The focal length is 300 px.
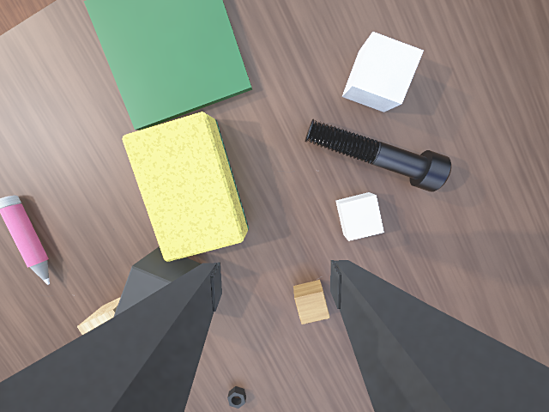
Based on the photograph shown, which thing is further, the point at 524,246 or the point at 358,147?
the point at 524,246

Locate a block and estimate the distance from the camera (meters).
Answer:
[359, 216], 0.245 meters

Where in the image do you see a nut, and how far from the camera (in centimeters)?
[234, 400], 29.5 centimeters

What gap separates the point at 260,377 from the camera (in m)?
0.295

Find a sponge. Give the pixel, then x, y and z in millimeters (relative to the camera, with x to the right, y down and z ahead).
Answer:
(187, 185), at (-67, -15, 226)

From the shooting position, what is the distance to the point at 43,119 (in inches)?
10.24

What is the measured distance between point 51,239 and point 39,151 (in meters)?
0.081

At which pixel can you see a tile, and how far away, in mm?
(169, 55), 240 mm

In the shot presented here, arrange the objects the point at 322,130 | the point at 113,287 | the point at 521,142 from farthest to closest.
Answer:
the point at 113,287, the point at 521,142, the point at 322,130

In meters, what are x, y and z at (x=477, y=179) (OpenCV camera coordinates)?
(0.177, -0.023, 0.258)

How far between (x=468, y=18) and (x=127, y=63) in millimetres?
279

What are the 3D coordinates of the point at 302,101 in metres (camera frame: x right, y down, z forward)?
(0.024, -0.089, 0.252)

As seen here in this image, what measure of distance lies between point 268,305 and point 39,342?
0.234 m

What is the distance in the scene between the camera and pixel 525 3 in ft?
0.770

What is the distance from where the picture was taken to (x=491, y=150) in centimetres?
25.3

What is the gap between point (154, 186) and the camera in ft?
0.745

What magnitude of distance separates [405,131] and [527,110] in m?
0.102

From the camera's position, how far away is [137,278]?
22.5 centimetres

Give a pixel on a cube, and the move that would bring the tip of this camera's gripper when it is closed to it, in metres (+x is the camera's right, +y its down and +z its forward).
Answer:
[310, 302], offset (0.031, 0.050, 0.116)

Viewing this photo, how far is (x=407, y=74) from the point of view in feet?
0.689

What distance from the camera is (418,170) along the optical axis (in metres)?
0.234

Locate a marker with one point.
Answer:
(25,236)

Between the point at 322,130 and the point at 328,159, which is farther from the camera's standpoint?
the point at 328,159
